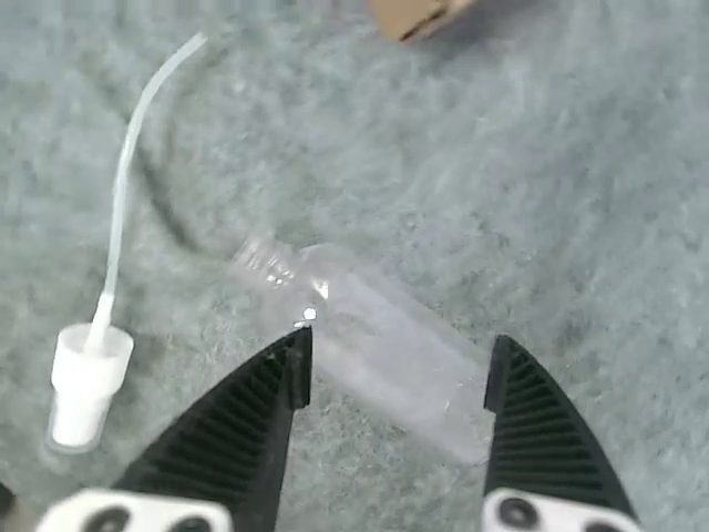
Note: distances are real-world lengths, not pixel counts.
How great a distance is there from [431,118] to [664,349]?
15.1cm

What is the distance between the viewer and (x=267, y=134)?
17.9cm

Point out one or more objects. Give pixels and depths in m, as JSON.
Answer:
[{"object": "capless bottle", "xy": [366, 321], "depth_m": 0.202}]

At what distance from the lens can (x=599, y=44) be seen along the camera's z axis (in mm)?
191

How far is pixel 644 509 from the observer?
0.824 feet

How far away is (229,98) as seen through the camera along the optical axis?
0.570ft

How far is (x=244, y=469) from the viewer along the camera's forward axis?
8.7 centimetres

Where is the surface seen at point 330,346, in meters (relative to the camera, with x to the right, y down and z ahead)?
(-0.014, 0.032, 0.202)

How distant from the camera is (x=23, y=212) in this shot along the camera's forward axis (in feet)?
0.56

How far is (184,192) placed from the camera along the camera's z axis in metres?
0.18

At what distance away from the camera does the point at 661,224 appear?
213 mm

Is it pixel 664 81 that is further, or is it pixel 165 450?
pixel 664 81

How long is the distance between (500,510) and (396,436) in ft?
0.48

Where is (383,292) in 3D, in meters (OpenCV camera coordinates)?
(0.007, 0.010, 0.200)

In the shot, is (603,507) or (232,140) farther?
(232,140)

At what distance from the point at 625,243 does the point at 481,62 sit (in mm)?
98

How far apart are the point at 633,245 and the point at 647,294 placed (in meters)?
0.02

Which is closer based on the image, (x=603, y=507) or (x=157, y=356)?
(x=603, y=507)
